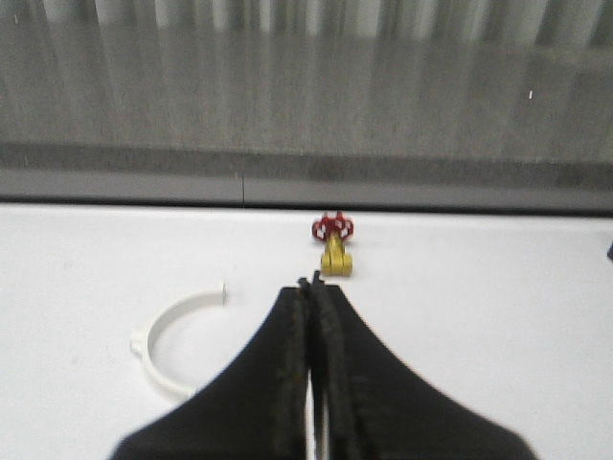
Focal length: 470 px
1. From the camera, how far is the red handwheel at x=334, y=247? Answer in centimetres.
53.8 cm
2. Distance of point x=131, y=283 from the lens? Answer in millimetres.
512 mm
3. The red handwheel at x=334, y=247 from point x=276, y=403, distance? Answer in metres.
0.471 m
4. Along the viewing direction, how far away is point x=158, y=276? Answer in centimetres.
52.2 cm
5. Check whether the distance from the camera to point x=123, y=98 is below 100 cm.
yes
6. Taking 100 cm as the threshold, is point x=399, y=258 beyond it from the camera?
no
